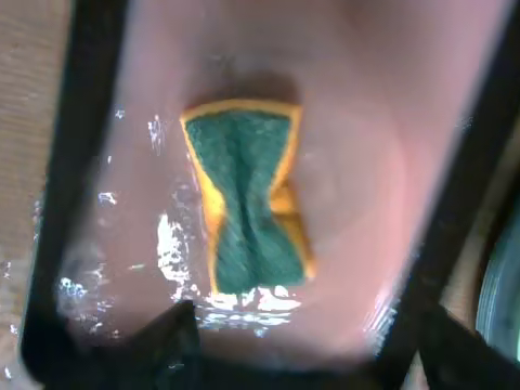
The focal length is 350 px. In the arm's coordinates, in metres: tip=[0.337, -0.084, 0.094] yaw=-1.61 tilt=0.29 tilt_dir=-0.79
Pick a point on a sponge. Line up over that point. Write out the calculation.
Sponge: at (247, 195)
Spot straight below the gripper: (276, 230)
Gap right in the picture ~ -0.013 m
Gap up in the picture ~ 0.018 m
Picture right, in the arm's axes = (cos(yaw), sin(yaw)) = (cos(-1.61), sin(-1.61)) = (-0.039, -0.999)
Picture up, in the arm's axes = (-sin(yaw), cos(yaw)) = (0.999, -0.039)
Move = gap right * picture right + gap up * picture up = -0.013 * (-0.039, -0.999) + 0.018 * (0.999, -0.039) = (0.018, 0.012) m
New position = tip + move = (0.337, -0.084) + (0.018, 0.012) = (0.355, -0.072) m
Distance to move = sqrt(0.018**2 + 0.012**2) = 0.022 m
Lined up to begin with (within 0.02 m)? 0.022 >= 0.02, so no
